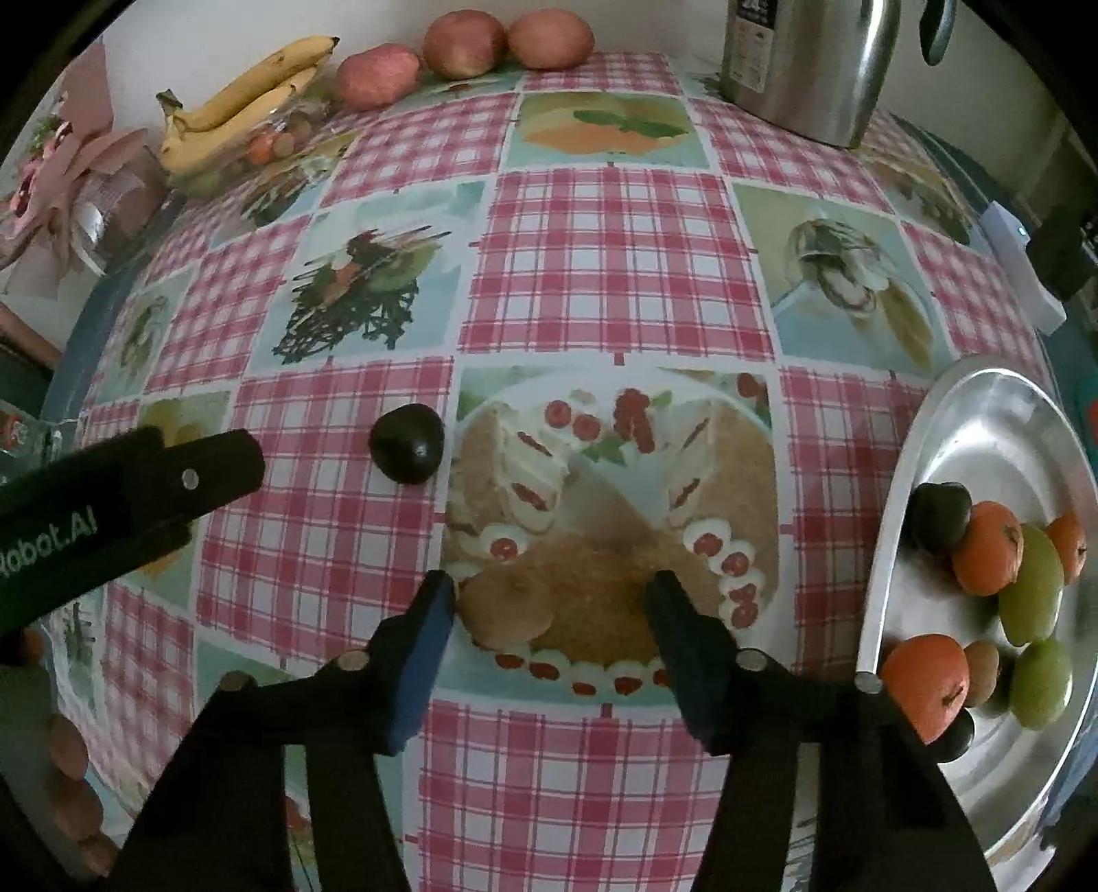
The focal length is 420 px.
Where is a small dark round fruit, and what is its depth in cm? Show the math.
Location: (405, 438)
Opposite edges: (406, 405), (406, 484)
Apparent span = 484 - 405 = 79 px
Physical span ~ 2.6 cm
Distance from the camera = focal length * physical span / apparent span = 420 * 2.6 / 79 = 13.8 cm
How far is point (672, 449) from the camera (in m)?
0.14
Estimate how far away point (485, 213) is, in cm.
17.7
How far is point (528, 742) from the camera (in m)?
0.11
